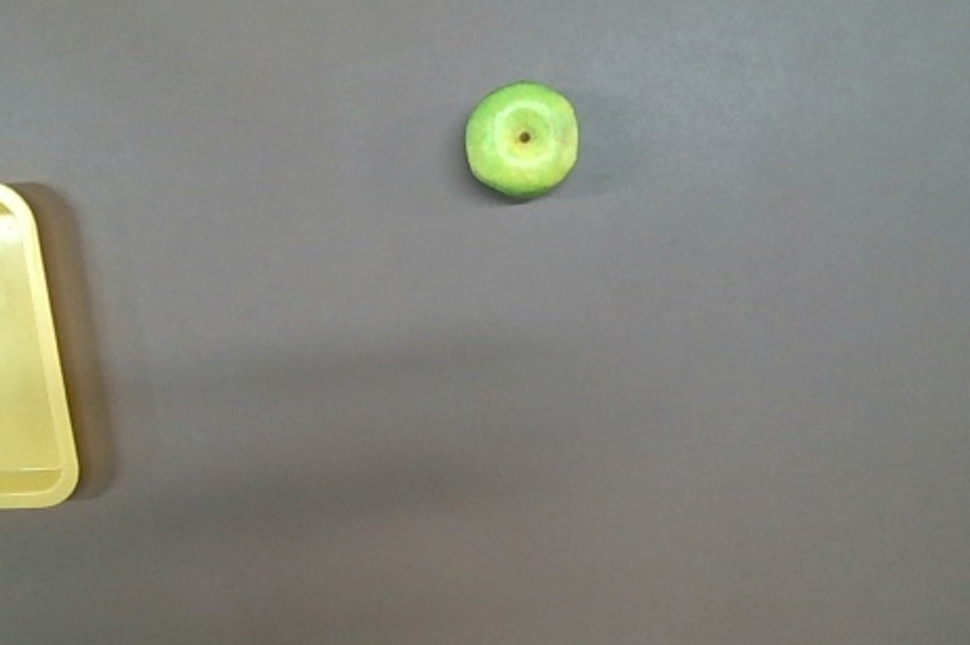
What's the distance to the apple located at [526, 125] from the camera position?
~54.6 cm
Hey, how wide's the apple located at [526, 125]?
~7.5 cm
